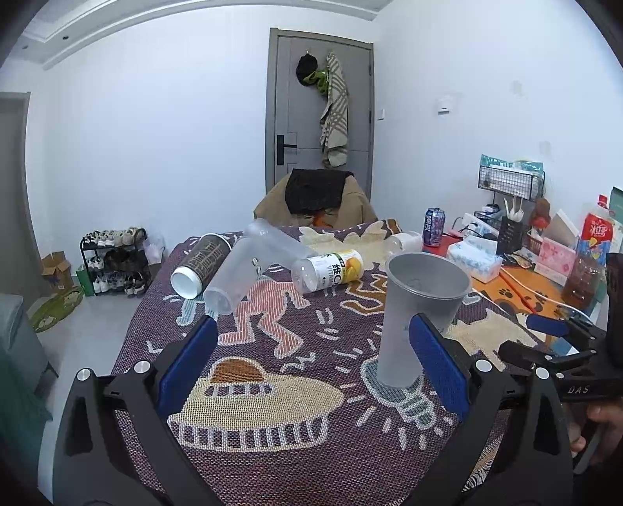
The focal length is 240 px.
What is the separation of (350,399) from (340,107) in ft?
5.967

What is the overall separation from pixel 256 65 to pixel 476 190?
170.7 cm

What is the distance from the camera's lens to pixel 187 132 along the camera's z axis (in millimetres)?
1455

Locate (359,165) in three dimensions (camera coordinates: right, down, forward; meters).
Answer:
(0.404, -0.739, 1.909)

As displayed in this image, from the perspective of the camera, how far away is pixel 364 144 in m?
1.845

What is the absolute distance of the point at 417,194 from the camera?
1.426 metres

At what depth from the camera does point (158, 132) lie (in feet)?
4.530

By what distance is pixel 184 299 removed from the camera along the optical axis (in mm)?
397

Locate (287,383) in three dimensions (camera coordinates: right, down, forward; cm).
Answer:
(-2.8, 15.4, 25.4)

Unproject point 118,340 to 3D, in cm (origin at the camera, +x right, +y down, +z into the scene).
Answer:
(-126.2, 57.8, 112.3)

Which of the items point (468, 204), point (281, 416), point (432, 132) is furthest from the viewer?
point (432, 132)

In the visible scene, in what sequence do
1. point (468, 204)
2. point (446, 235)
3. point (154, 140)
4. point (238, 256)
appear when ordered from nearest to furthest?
point (238, 256) < point (446, 235) < point (468, 204) < point (154, 140)

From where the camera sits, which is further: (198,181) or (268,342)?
(198,181)

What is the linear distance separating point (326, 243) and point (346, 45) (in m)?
1.904

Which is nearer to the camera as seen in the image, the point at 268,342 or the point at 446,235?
the point at 268,342

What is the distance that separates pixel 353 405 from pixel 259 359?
13.2cm

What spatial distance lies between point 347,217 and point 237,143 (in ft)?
3.633

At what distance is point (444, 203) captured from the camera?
1.199m

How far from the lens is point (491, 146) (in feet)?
2.603

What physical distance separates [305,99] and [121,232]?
1760 millimetres

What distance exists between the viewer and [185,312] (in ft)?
1.185

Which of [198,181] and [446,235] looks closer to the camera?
[446,235]

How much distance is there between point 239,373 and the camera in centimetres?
26.3
